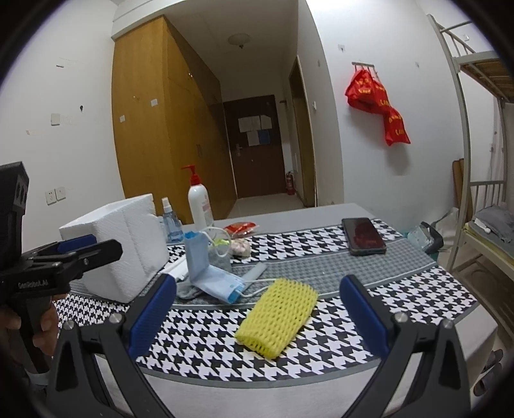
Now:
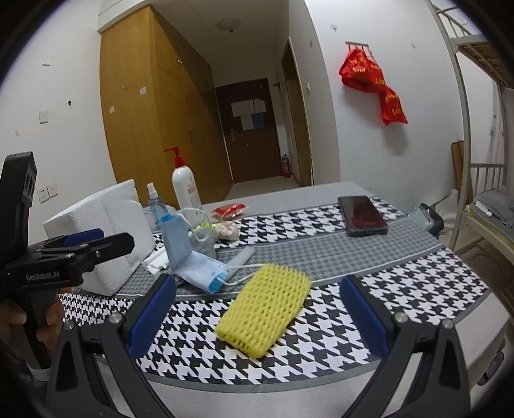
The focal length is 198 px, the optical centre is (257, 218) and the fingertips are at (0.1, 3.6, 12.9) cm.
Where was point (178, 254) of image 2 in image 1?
[197, 268]
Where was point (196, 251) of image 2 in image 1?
[213, 265]
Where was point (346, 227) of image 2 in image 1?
[349, 247]
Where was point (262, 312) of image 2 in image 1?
[277, 319]
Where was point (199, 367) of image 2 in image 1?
[219, 367]
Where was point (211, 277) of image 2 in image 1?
[230, 289]
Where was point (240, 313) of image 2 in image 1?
[259, 320]
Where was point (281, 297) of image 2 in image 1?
[293, 307]
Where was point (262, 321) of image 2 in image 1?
[277, 327]
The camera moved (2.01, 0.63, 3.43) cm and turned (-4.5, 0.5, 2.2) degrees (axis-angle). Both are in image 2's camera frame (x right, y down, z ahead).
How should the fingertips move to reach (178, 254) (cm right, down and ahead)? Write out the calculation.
In image 1: (197, 268)
Lens distortion: too large to triangulate
Depth ≈ 26.6 cm
Right of the camera ≈ -11.5 cm
Down from the camera ≈ 5.2 cm
From the fingertips = (right, down, depth) − fingertips = (-11.5, 5.2, 26.6) − (0.1, 3.6, 12.9) = (-11.6, 1.6, 13.7) cm
If I closed now, would that point be between the fingertips? no
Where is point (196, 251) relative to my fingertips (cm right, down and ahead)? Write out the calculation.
In image 1: (213, 265)
Lens distortion: too large to triangulate
Depth ≈ 29.8 cm
Right of the camera ≈ -9.6 cm
Down from the camera ≈ 5.1 cm
From the fingertips = (right, down, depth) − fingertips = (-9.6, 5.1, 29.8) − (0.1, 3.6, 12.9) = (-9.7, 1.5, 16.9) cm
If I closed now, would that point be between the fingertips? no
